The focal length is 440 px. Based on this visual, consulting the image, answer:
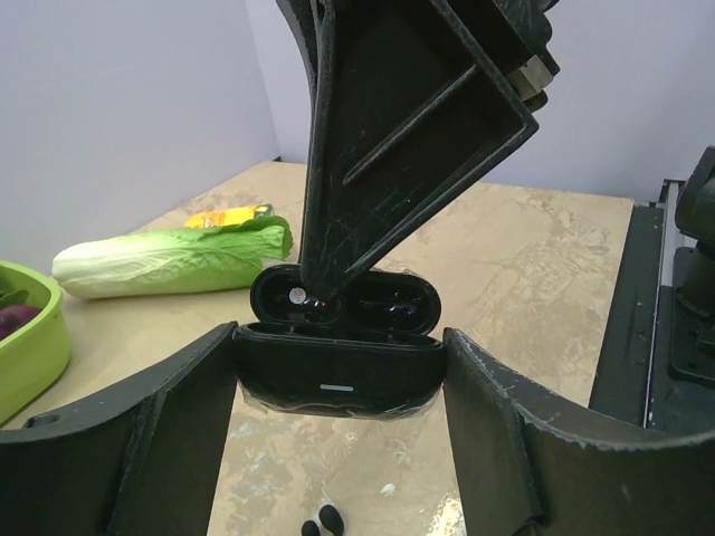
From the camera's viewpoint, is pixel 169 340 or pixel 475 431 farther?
pixel 169 340

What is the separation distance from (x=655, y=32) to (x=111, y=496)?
2.288ft

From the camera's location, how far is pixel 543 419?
7.6cm

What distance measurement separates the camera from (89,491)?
67 mm

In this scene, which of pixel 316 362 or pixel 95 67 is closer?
pixel 316 362

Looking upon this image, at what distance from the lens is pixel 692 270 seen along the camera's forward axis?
0.386m

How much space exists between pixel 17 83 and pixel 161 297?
1.087 ft

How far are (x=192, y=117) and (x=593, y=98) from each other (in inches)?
25.68

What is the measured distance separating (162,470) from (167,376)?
0.020 meters

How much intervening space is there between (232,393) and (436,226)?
49.7 cm

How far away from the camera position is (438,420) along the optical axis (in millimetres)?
344

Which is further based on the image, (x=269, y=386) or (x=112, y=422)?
(x=269, y=386)

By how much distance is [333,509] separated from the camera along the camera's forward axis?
28.5 cm

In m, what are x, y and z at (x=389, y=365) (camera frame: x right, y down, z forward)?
(0.007, 0.028, 0.128)

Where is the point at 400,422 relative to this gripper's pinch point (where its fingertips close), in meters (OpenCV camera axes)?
(0.037, 0.096, 0.198)

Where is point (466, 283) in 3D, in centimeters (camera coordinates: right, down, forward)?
(11.4, 1.3, 48.8)

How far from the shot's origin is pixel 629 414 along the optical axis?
327mm

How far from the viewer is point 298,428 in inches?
13.93

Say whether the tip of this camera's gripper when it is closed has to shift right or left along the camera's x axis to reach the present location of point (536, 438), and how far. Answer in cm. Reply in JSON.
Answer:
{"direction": "right", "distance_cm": 3.7}

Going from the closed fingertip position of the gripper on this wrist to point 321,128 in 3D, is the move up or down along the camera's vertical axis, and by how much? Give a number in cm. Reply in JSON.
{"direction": "up", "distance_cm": 6.4}

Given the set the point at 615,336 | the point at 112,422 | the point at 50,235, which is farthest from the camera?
the point at 50,235

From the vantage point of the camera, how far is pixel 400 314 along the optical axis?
0.488ft

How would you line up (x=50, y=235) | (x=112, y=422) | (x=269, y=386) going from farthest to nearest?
(x=50, y=235)
(x=269, y=386)
(x=112, y=422)

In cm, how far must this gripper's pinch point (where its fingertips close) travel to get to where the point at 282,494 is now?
21.5

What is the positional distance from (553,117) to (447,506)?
572 mm

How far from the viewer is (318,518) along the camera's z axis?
28.1 centimetres

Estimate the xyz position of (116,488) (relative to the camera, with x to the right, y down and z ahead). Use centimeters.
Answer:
(-4.3, 3.8, 7.4)
